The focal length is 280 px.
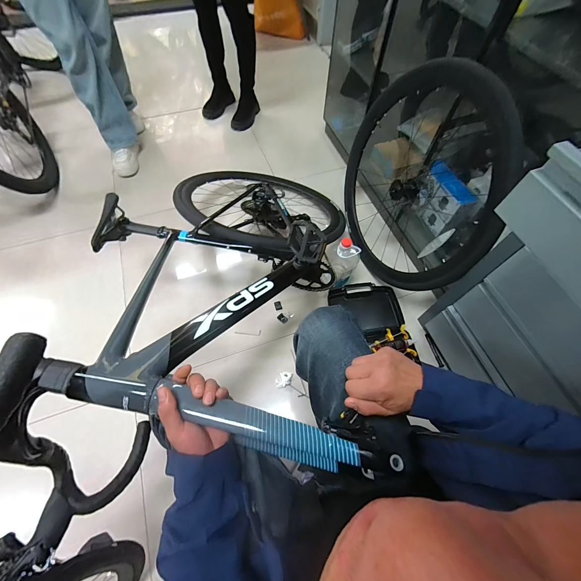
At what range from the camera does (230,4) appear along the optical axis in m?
1.199

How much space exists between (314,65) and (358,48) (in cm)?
106.2

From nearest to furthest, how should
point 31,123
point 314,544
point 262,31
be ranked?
point 314,544, point 31,123, point 262,31

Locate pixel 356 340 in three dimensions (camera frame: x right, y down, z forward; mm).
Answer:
(118, 90, 502)

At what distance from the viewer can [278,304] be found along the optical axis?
1.083m

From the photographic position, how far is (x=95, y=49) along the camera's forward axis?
44.85 inches

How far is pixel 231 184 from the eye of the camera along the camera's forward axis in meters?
1.217

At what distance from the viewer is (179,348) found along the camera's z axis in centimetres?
50.6

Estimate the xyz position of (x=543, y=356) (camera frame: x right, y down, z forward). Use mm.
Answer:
(571, 148, 630)

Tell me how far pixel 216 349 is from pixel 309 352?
575 mm

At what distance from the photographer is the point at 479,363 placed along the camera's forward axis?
0.805m

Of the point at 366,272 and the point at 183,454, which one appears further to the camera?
the point at 366,272

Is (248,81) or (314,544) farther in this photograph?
(248,81)

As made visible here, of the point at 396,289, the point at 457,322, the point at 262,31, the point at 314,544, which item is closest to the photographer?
the point at 314,544

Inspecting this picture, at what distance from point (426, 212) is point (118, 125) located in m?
1.400

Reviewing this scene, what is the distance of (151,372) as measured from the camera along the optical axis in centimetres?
45.7

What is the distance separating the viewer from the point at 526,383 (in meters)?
0.691

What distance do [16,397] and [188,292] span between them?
36.40 inches

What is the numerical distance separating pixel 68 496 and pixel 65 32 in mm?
1497

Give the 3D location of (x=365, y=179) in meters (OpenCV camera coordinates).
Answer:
(0.347, -0.514, 1.290)

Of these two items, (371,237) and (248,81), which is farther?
(248,81)

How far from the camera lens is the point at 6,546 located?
45.2cm

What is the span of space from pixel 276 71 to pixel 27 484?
2.692 m
